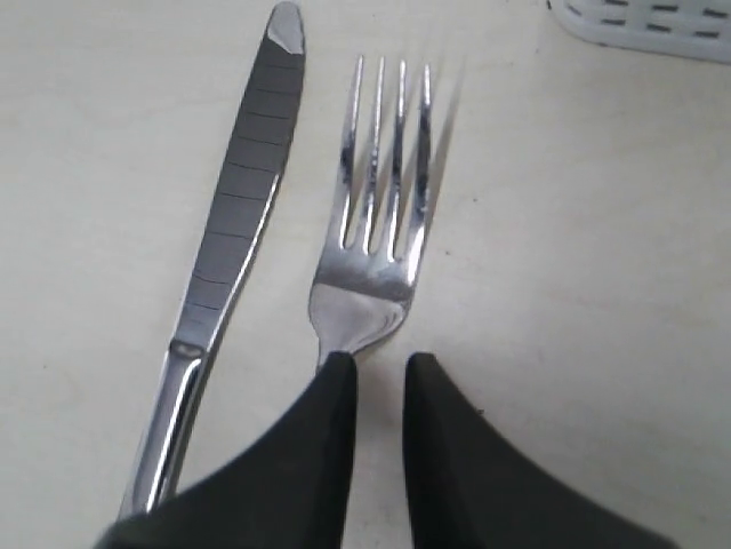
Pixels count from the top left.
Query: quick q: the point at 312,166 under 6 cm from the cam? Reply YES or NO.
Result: NO
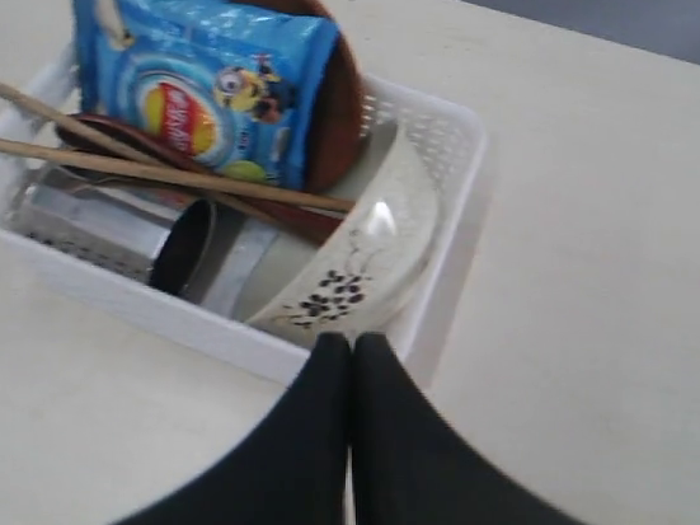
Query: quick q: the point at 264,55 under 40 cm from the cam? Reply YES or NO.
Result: YES
